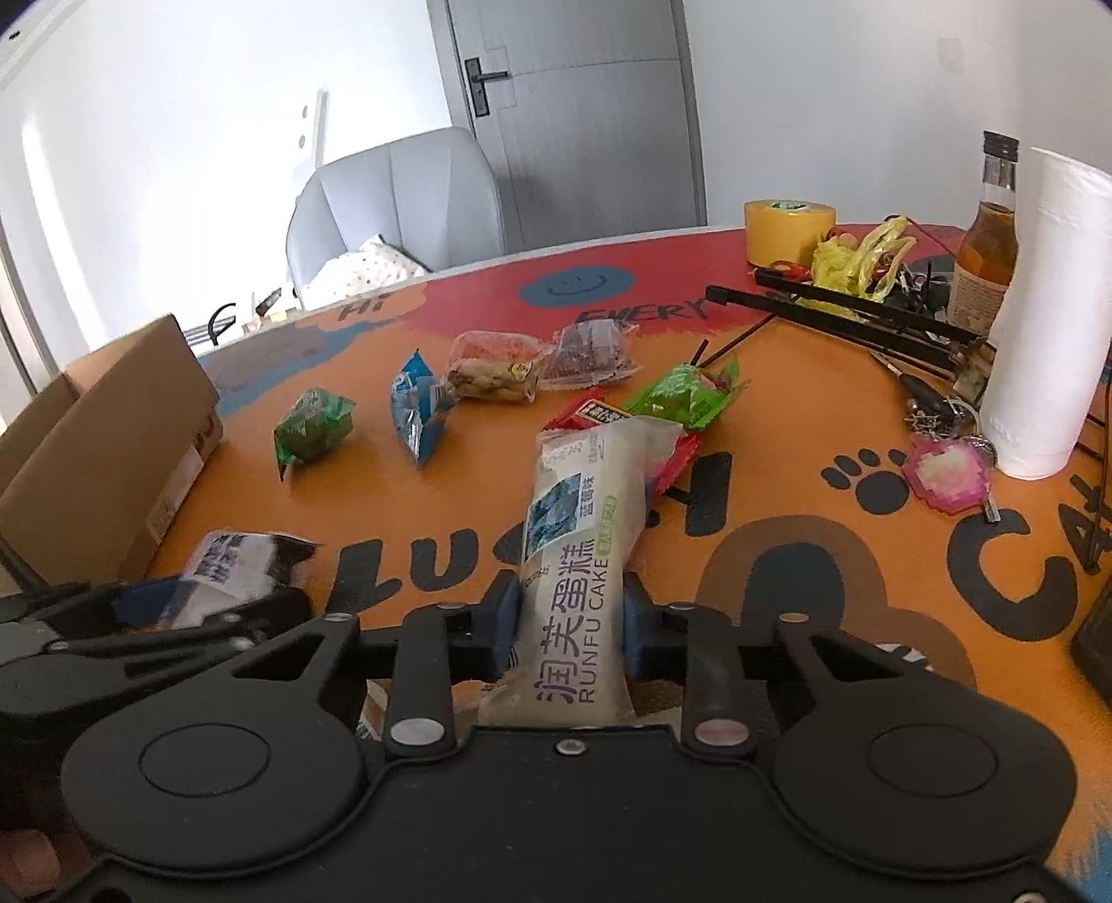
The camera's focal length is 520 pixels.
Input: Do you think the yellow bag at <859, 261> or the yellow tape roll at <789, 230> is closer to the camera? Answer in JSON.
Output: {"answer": "yellow bag"}
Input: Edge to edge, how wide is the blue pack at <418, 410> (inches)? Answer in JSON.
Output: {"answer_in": 1.3}
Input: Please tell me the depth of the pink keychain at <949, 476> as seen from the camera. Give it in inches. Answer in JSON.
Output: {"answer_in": 7.2}
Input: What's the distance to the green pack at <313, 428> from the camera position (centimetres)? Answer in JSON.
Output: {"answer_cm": 25.5}
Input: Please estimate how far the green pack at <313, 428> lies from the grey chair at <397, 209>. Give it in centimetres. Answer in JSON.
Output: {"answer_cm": 92.3}
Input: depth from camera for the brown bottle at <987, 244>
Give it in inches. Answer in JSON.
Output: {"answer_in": 8.8}
